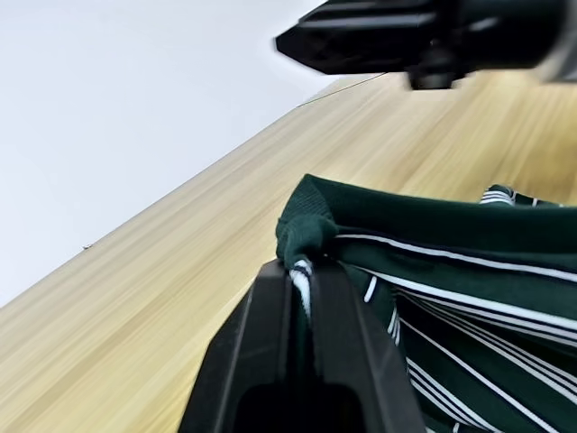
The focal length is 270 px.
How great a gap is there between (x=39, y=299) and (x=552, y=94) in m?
0.910

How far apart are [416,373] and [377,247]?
68 millimetres

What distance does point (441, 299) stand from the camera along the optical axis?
0.360 feet

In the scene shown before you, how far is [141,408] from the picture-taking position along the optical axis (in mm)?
220

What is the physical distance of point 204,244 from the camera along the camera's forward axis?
1.380 feet

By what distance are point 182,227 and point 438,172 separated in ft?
1.415

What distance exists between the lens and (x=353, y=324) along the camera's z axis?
0.061m

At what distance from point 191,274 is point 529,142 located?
1.418 ft

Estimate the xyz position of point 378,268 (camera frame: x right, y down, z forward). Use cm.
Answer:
(3.3, 1.3, 10.3)

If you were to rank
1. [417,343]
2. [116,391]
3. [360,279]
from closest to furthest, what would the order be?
[360,279] → [417,343] → [116,391]

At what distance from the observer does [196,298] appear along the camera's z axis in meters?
0.313

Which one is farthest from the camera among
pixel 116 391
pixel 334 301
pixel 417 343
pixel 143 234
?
pixel 143 234

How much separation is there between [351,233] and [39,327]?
544 mm

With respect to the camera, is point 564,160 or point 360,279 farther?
point 564,160

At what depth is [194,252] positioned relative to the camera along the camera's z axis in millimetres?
414

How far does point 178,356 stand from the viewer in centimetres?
24.9

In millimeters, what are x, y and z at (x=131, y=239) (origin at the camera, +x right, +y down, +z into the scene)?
(-337, 11, 574)

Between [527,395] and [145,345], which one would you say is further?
[145,345]

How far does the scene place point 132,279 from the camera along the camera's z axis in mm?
423

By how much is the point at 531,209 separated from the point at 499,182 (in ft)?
0.708

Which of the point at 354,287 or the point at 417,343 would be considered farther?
the point at 417,343

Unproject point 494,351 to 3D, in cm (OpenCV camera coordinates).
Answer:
(8.8, 5.1, 11.8)

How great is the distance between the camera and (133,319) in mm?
328
